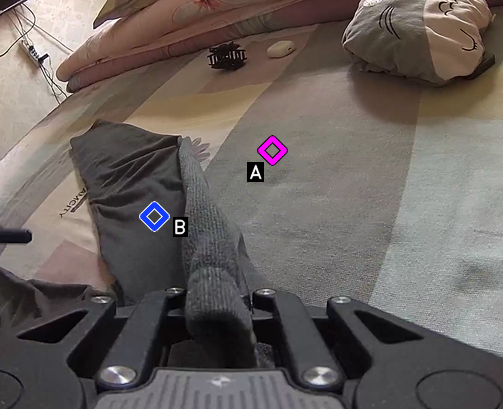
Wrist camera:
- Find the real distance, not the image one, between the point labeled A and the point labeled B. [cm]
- Around 15.5 centimetres.
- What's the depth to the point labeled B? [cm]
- About 38.5 centimetres.
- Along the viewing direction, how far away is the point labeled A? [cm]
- I'd estimate 38.7 centimetres.
